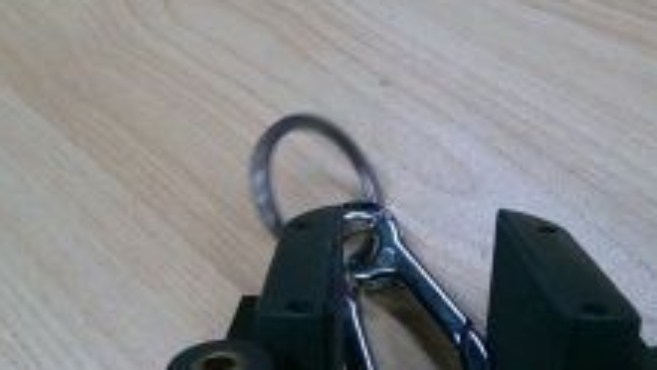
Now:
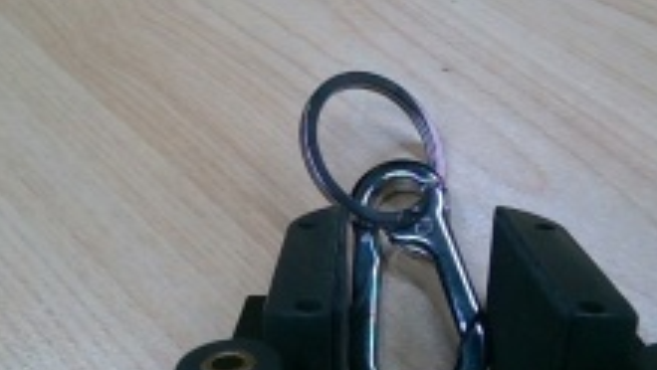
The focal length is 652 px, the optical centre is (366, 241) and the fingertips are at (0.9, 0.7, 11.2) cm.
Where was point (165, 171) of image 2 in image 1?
[122, 197]
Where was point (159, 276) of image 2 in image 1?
[114, 295]
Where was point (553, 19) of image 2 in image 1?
[487, 26]
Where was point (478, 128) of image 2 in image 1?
[414, 137]
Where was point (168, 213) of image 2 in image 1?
[124, 236]
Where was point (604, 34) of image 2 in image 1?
[535, 37]
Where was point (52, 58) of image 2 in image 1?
[22, 98]
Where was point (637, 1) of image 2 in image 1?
[567, 3]
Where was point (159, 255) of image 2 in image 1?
[115, 275]
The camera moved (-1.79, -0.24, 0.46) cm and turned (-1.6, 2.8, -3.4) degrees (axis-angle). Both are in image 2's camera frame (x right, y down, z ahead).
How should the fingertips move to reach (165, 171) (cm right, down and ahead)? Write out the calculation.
In image 1: (122, 197)
Lens distortion: small
Without the rotation = (122, 197) rotated by (1.6, -2.8, 3.4) degrees = (88, 162)
Parallax in x = 88 - 165 = -77 px
Pixels from centre = 88 - 366 = -278 px
Depth = (focal length * move right - pixels from centre * move ahead) / parallax = (652 * (-1.79) - (-278) * 0.46) / (-77) = (-1167.08 - (-127.88)) / (-77) = -1039.2 / (-77) = 13.5 cm
Right of the camera = (x - centre x) * depth / focal length = (165 - 366) * 13.5 / 652 = -4.2 cm
Down from the camera = (y - centre y) * depth / focal length = (171 - 241) * 13.5 / 652 = -1.4 cm
From the fingertips = (right, down, depth) - fingertips = (-4.2, -1.4, 13.5) - (0.9, 0.7, 11.2) = (-5.1, -2.1, 2.3) cm
Between the fingers? no
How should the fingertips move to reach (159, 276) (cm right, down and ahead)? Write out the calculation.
In image 1: (114, 295)
Lens distortion: small
Without the rotation = (114, 295) rotated by (1.6, -2.8, 3.4) degrees = (75, 261)
Parallax in x = 75 - 159 = -84 px
Pixels from centre = 75 - 366 = -291 px
Depth = (focal length * move right - pixels from centre * move ahead) / parallax = (652 * (-1.79) - (-291) * 0.46) / (-84) = (-1167.08 - (-133.86)) / (-84) = -1033.22 / (-84) = 12.3 cm
Right of the camera = (x - centre x) * depth / focal length = (159 - 366) * 12.3 / 652 = -3.9 cm
Down from the camera = (y - centre y) * depth / focal length = (276 - 241) * 12.3 / 652 = 0.7 cm
From the fingertips = (right, down, depth) - fingertips = (-3.9, 0.7, 12.3) - (0.9, 0.7, 11.2) = (-4.8, 0.0, 1.1) cm
Between the fingers? maybe
